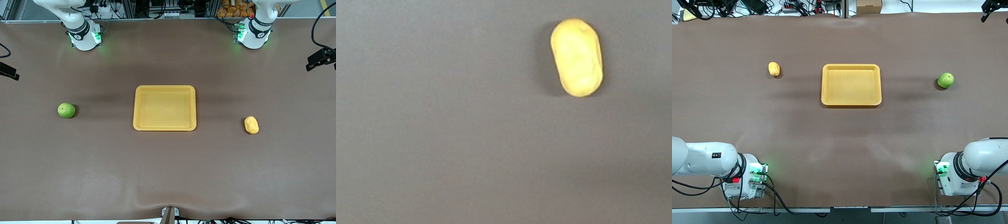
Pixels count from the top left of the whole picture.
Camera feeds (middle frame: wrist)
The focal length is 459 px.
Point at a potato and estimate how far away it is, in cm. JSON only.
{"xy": [577, 58], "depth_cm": 53.7}
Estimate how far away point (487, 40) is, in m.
0.585
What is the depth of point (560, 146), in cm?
61.9
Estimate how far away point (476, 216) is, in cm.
65.1
